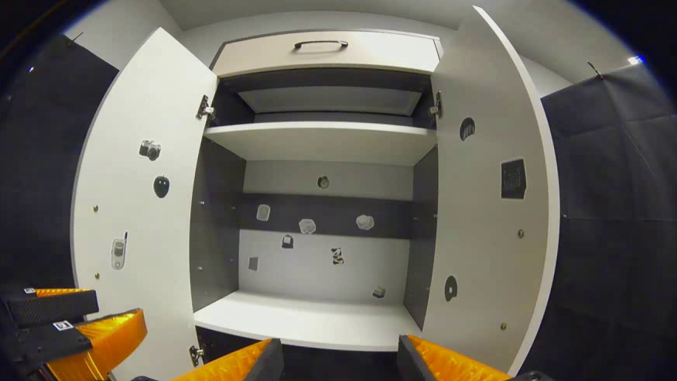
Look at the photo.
From where this photo was taken, how far away is pixel [253, 241]? In mm, please. -> 703 millimetres
Depth reading at pixel [361, 198]? In mm, please. -> 715 millimetres
How far is pixel [271, 46] from where the picture was taken? In mm, please. -> 474 millimetres
Checking: how far is pixel [490, 81] from my camera right now? In mm, please. -> 228 millimetres
how much further back is pixel [193, 322] compared to pixel [485, 314]
In mm, please. -> 180 millimetres
I want to know how far pixel [128, 207] is from the camera. In mm, please. -> 257 millimetres
